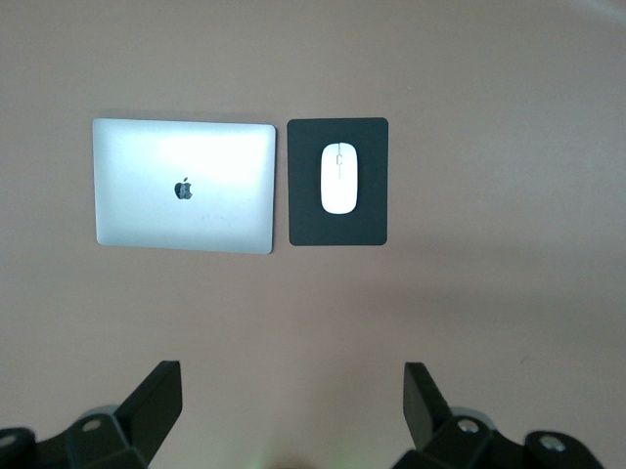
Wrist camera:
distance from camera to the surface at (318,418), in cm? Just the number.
68.9
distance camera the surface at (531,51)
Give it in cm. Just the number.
59.0
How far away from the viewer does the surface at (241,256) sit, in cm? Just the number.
65.0
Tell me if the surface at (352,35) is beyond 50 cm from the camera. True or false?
True.
